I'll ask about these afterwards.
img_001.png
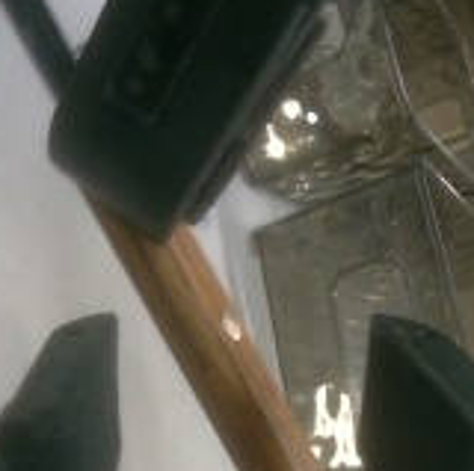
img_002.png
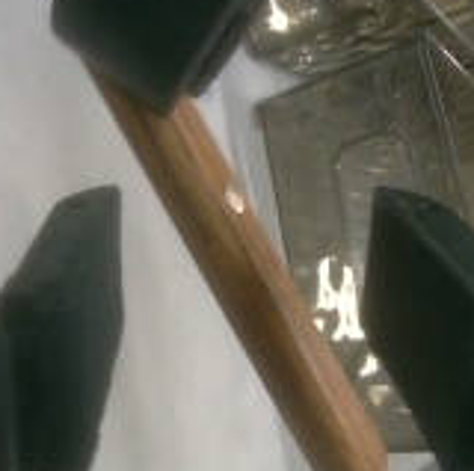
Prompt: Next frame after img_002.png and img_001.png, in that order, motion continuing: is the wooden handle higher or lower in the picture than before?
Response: lower

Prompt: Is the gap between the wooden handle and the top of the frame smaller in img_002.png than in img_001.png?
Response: yes

